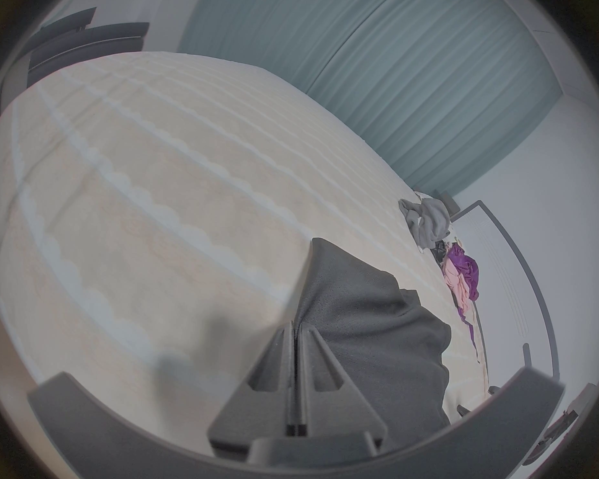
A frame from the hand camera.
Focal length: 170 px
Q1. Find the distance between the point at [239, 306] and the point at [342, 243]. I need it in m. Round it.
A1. 0.15 m

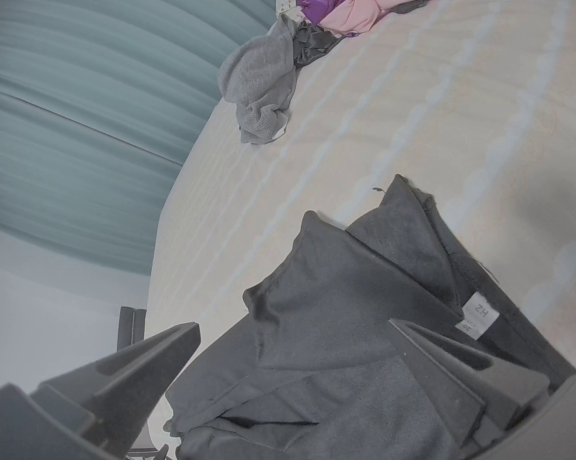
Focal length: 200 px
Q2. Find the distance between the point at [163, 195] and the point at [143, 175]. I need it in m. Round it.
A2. 0.25 m

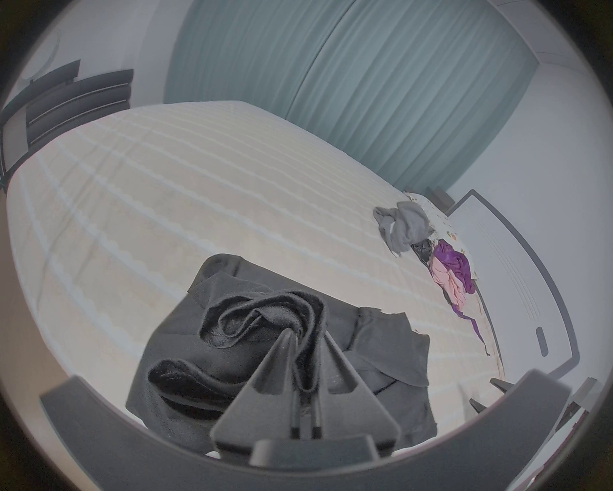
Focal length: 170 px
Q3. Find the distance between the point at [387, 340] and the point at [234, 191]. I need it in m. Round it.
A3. 0.39 m

